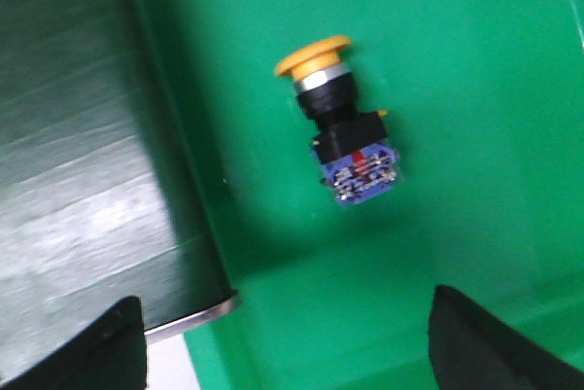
sideways offset of the green tray at (477,62) from fingertips	right by 0.098 m
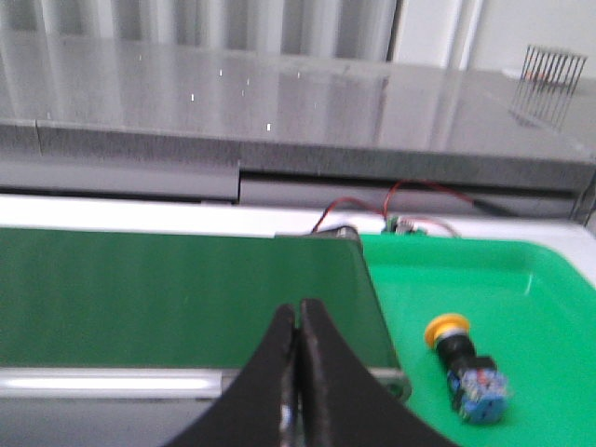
sideways offset of the green tray at (526,302) from fingertips	right by 0.222 m
